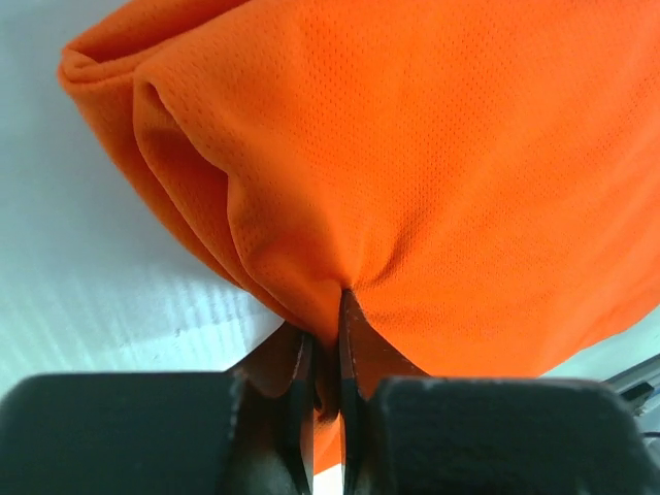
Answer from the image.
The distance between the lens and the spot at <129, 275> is 11.5 cm.
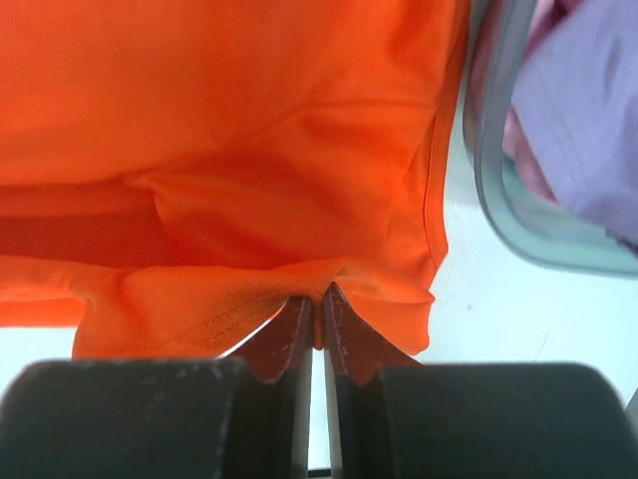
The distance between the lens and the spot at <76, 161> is 21.4 cm.
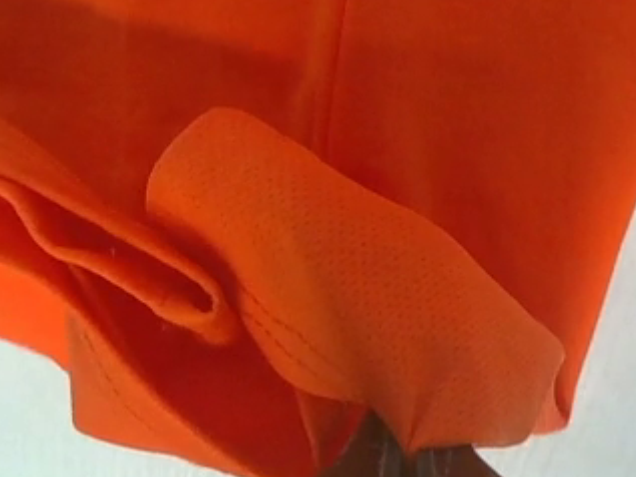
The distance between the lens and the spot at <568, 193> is 21.8 cm.
